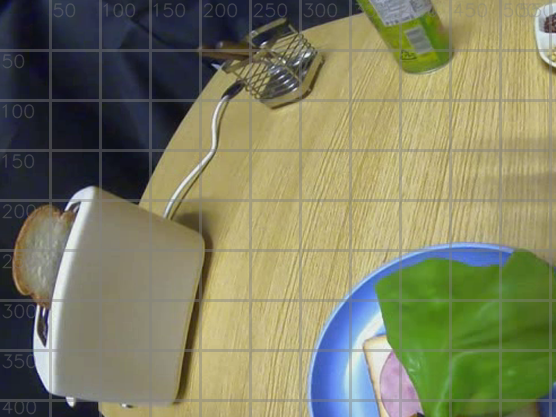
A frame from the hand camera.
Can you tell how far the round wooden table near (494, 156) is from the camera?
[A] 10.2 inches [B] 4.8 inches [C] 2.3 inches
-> [A] 10.2 inches
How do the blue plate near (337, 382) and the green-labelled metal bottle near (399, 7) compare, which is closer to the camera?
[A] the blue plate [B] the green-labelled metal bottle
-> [A] the blue plate
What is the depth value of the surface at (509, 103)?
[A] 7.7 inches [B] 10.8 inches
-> [B] 10.8 inches
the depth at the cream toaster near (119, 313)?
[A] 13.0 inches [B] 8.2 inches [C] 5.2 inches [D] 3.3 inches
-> [A] 13.0 inches
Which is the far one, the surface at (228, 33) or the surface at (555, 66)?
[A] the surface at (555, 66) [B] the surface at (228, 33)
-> [B] the surface at (228, 33)
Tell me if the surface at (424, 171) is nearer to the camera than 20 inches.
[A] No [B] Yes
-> [B] Yes
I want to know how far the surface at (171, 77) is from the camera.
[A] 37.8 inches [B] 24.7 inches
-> [A] 37.8 inches
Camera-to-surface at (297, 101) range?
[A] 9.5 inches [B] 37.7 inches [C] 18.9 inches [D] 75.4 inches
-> [C] 18.9 inches
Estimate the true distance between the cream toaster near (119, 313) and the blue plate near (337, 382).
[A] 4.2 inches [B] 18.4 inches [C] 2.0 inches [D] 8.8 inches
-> [D] 8.8 inches
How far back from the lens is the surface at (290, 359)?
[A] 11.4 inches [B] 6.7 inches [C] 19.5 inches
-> [A] 11.4 inches
